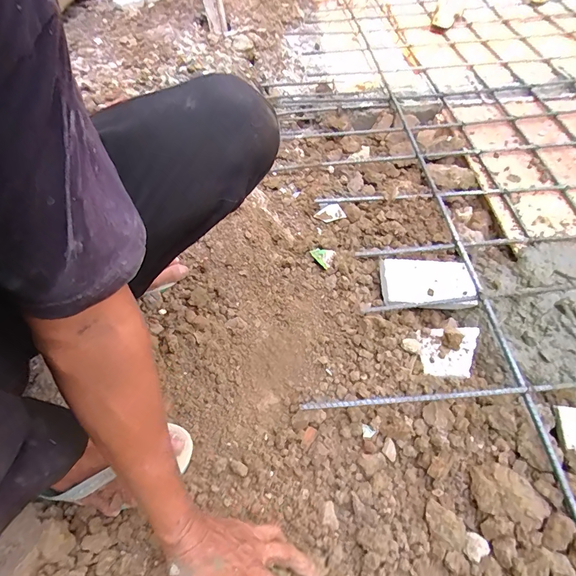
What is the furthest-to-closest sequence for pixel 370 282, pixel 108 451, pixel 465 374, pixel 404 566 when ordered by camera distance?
pixel 370 282 > pixel 465 374 > pixel 404 566 > pixel 108 451

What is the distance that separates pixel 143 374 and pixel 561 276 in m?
0.796

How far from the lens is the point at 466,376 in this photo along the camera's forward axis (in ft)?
2.176

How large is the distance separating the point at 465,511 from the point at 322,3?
1928mm

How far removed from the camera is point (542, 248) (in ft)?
2.507

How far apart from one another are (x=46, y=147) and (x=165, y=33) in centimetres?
121.7

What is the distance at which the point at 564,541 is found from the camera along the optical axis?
0.494 metres

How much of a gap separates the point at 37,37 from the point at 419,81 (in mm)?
1239

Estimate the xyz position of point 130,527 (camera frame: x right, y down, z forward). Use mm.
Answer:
(-188, 285, 419)

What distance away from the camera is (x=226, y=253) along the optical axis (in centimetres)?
73.5

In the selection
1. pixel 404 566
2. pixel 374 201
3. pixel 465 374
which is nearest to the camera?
pixel 404 566

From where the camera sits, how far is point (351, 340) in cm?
70.9

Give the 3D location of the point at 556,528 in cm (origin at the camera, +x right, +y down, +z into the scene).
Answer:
(38.5, 34.3, 50.3)

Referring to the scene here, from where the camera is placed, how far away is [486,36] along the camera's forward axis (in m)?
1.283

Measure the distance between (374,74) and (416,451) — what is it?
109.8cm

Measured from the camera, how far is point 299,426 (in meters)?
0.596

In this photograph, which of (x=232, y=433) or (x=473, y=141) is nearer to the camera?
(x=232, y=433)

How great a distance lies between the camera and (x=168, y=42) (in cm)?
111.3

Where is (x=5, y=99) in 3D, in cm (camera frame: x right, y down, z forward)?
(-13.7, -9.1, 17.0)

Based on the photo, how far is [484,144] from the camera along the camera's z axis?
989mm

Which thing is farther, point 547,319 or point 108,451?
point 547,319

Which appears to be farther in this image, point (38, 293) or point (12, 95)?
point (38, 293)

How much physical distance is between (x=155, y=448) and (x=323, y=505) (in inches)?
11.65
